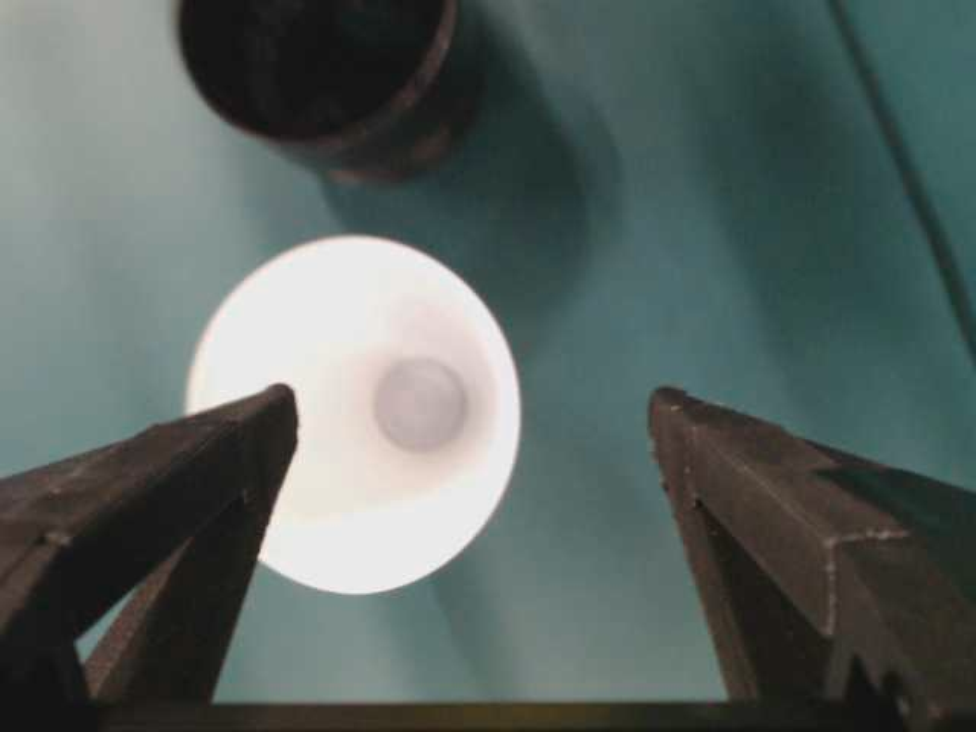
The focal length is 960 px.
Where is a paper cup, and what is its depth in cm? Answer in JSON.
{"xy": [354, 410], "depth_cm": 28.1}
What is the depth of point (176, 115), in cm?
29.3
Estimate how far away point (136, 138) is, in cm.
29.5
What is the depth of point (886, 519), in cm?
7.3
